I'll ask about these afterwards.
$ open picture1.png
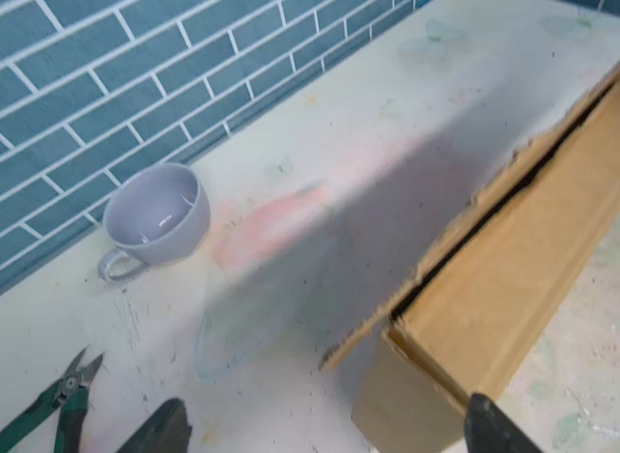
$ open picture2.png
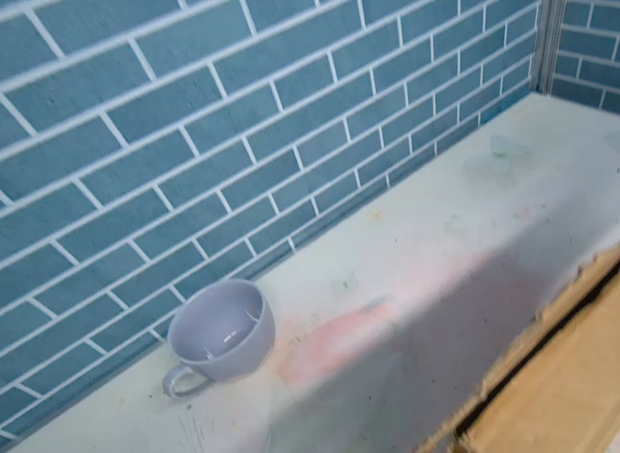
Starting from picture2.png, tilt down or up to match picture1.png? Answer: down
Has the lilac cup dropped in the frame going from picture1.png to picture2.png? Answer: yes
